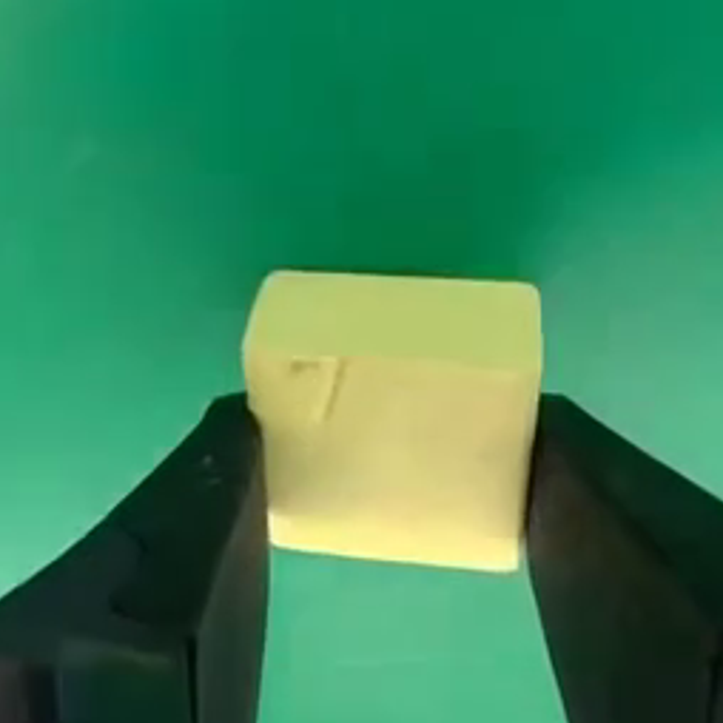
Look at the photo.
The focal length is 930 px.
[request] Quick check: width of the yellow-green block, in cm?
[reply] 2.9 cm.
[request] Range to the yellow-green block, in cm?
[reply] 9.5 cm.
